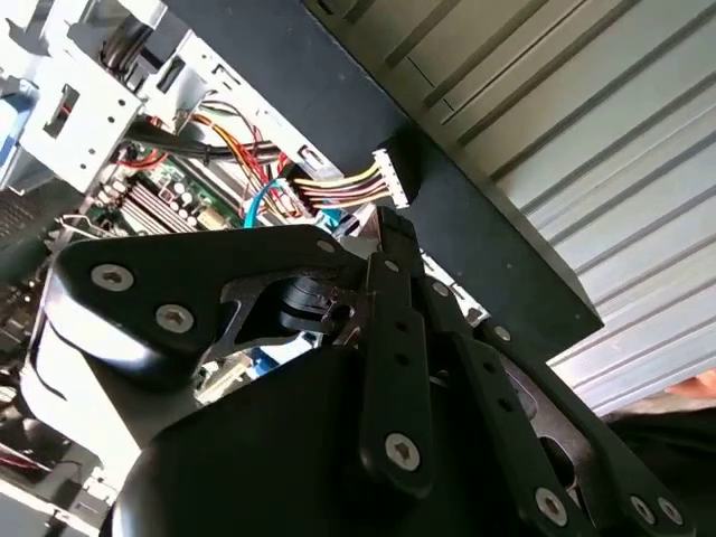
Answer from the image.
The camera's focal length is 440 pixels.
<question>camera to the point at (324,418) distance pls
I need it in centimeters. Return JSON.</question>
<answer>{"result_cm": 7.2}</answer>
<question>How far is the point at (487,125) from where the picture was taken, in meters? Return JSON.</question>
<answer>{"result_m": 0.343}</answer>
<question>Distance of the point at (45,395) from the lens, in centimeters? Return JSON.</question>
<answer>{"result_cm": 8.3}</answer>
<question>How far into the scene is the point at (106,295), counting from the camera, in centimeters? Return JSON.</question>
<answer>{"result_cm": 7.1}</answer>
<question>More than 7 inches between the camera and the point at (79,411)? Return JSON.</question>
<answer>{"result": false}</answer>
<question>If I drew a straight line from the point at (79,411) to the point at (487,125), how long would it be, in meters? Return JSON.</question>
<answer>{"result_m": 0.335}</answer>
